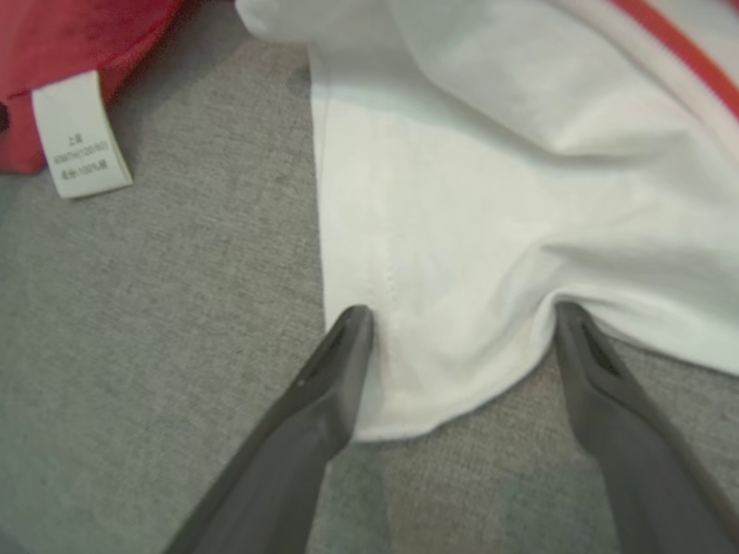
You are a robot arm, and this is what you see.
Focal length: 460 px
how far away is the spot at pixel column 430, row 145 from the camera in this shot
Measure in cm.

10.5 centimeters

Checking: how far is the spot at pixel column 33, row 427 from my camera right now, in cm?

15.0 centimeters

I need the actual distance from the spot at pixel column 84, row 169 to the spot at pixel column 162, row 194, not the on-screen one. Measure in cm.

2.9 centimeters

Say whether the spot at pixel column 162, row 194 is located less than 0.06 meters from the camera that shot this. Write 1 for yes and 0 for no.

0

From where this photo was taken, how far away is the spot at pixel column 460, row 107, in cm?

10.2 centimeters

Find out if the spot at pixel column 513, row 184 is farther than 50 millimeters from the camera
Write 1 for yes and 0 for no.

1

